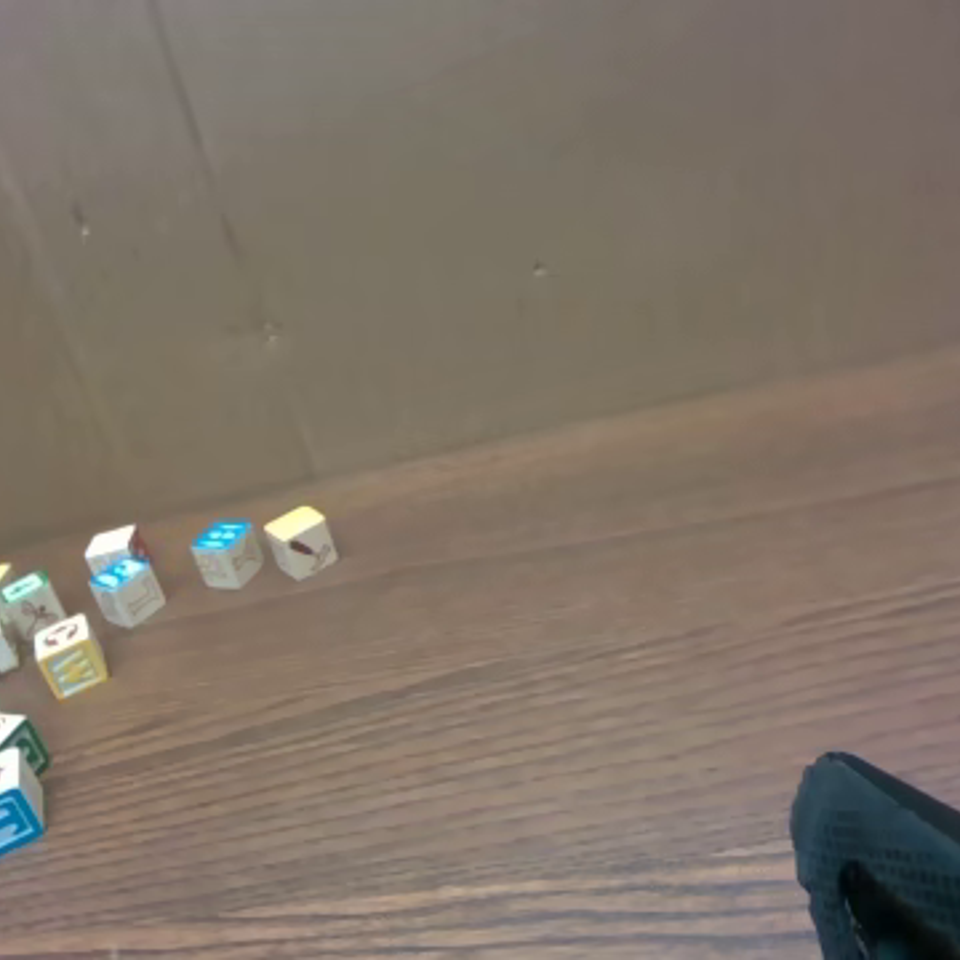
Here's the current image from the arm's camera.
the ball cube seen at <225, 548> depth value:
0.53 metres
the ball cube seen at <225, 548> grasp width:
0.04 metres
